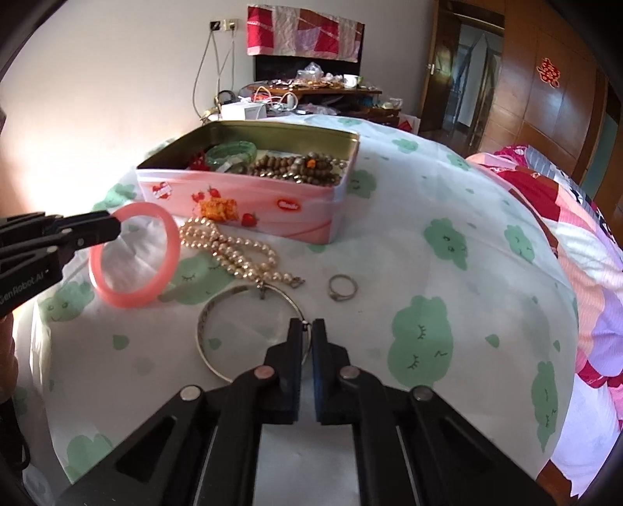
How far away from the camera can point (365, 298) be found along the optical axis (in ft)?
0.478

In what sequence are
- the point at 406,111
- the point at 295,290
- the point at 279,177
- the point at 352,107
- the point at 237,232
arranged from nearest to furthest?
1. the point at 295,290
2. the point at 237,232
3. the point at 279,177
4. the point at 352,107
5. the point at 406,111

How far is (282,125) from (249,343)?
0.246 m

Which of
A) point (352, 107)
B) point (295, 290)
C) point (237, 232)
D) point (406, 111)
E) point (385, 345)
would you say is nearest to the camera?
point (385, 345)

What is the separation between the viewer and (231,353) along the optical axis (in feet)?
0.388

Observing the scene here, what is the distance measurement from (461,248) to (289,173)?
0.553 feet

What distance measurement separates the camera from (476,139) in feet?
9.080

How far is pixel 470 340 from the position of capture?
121 mm

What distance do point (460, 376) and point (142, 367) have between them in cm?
18.2

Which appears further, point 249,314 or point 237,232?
point 237,232

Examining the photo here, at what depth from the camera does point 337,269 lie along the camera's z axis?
0.160 metres

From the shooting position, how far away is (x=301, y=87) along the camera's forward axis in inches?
42.37

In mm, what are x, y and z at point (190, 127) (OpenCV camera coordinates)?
(-688, -834, 1150)

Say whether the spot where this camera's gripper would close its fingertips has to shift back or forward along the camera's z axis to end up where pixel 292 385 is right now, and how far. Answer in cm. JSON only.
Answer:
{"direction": "back", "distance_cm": 5.6}

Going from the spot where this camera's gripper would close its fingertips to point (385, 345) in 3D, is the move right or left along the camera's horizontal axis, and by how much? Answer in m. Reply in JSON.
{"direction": "right", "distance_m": 0.045}

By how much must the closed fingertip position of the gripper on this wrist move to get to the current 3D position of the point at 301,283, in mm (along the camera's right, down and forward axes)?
(-3, -25, 23)

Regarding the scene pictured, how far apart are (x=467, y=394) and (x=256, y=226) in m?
0.185

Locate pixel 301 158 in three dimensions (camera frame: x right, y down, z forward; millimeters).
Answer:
(-2, -100, 207)

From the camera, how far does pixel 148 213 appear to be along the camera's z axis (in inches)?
5.78

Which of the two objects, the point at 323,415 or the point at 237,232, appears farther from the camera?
the point at 237,232

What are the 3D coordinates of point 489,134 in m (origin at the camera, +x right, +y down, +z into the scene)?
(2.140, -1.511, 1.800)

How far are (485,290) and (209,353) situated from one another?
198 mm

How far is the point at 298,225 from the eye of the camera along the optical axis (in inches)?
6.58

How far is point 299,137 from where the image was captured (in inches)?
10.17

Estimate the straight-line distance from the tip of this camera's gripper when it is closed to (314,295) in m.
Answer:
0.025

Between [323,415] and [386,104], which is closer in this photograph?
[323,415]

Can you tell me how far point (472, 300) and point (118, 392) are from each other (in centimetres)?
23.7
